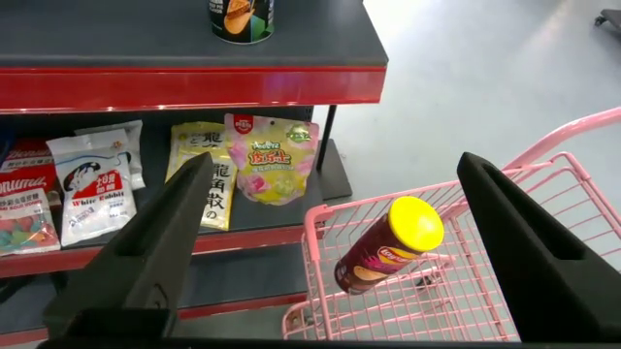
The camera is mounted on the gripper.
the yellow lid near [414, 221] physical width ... 6.7 centimetres
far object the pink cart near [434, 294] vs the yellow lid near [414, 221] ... the pink cart
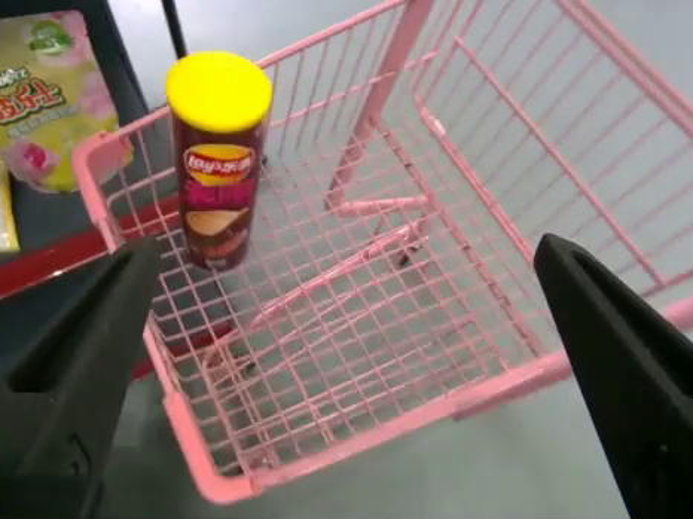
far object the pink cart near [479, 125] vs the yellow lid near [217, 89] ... the pink cart
